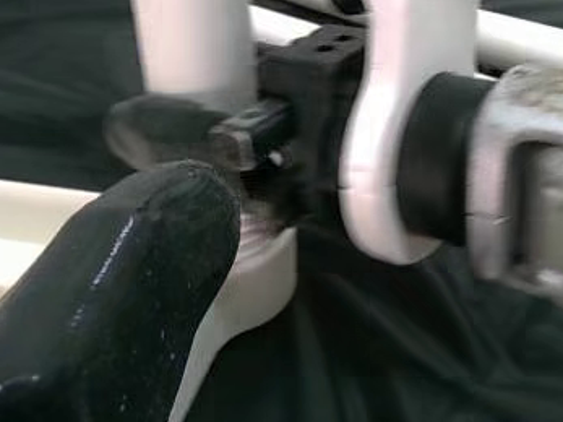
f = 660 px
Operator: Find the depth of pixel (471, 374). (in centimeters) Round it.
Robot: The depth is 26 centimeters.
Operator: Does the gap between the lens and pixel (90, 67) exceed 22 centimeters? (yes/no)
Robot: yes
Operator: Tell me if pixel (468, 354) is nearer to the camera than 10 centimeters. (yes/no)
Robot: no
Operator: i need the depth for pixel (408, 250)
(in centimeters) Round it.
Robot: The camera is 19 centimeters from pixel (408, 250).
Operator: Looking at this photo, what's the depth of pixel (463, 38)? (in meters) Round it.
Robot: Its depth is about 0.18 meters.
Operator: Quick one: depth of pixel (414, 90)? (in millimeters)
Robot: 171 millimeters.
